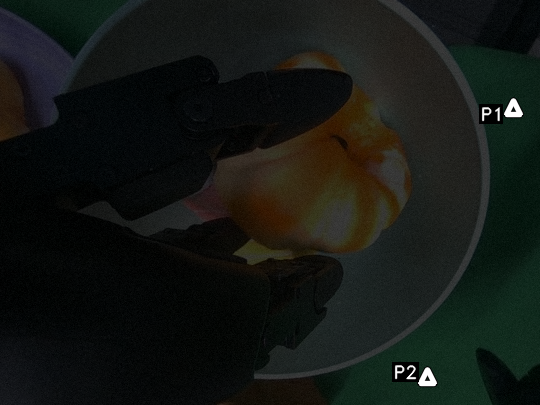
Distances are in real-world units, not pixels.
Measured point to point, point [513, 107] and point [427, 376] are 23.6 centimeters apart.
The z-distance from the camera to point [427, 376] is 29.4 centimeters.
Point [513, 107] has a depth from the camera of 21.7 centimeters.
